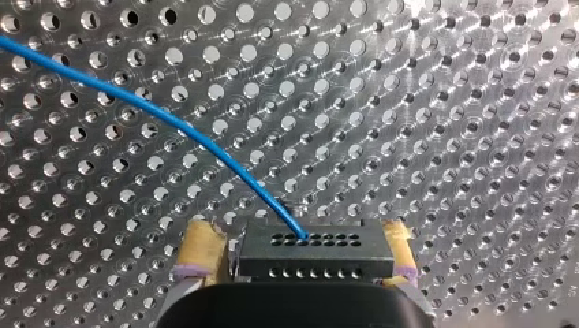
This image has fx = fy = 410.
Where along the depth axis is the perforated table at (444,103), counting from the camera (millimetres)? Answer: 241 millimetres.
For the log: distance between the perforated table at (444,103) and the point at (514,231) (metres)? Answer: 0.106 metres.
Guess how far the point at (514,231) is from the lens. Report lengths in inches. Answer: 10.9 inches.
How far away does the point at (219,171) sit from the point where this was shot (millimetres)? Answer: 248 millimetres.
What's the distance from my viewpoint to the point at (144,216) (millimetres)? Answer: 256 millimetres.
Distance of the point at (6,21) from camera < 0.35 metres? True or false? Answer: True.
